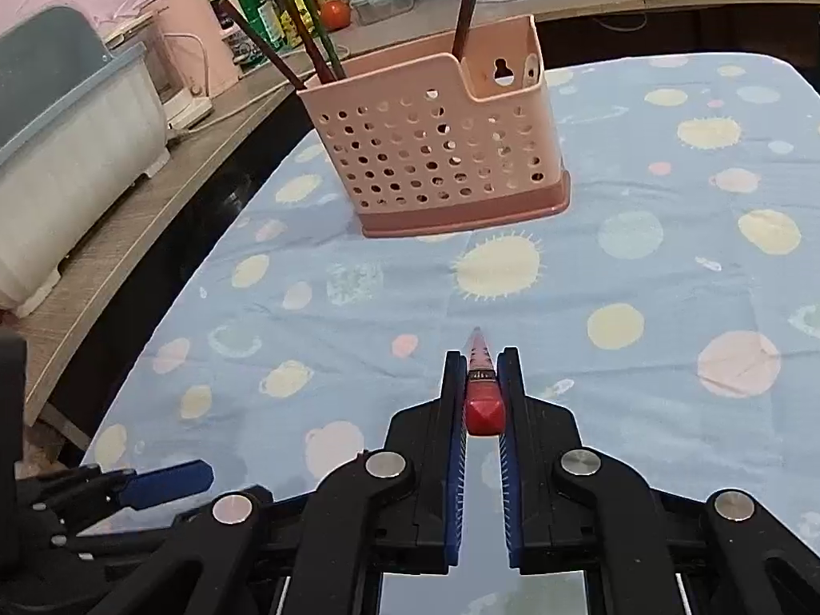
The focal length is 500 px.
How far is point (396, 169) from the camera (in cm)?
38.4
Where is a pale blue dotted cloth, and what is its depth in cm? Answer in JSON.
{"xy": [735, 309], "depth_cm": 27.2}
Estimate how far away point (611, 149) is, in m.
0.439
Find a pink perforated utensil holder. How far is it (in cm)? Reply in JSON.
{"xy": [438, 142], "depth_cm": 36.1}
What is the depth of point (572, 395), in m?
0.266
